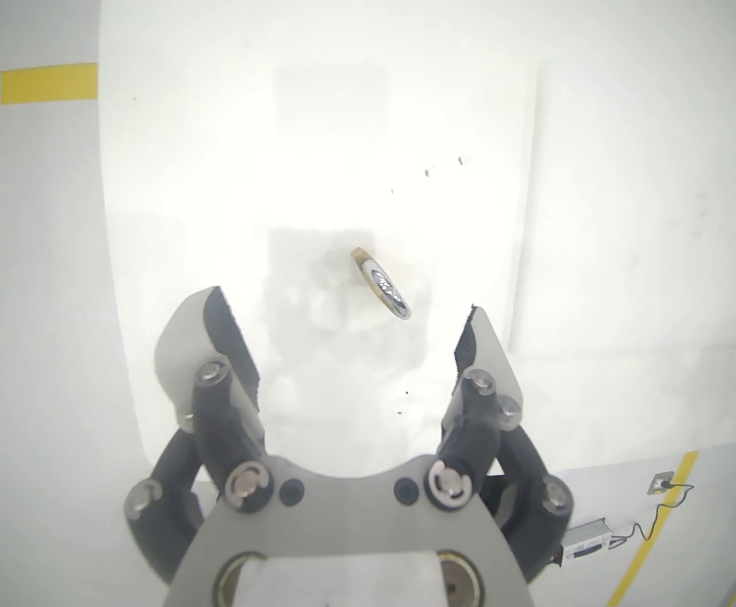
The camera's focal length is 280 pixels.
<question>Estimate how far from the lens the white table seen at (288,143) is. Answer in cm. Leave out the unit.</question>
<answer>16.3</answer>
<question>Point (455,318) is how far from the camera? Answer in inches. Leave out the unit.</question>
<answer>7.9</answer>
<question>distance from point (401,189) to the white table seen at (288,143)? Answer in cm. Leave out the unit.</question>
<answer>7.5</answer>
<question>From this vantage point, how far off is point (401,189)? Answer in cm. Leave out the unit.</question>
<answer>17.5</answer>
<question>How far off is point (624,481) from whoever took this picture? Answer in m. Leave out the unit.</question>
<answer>1.107</answer>
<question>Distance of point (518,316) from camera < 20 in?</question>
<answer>yes</answer>
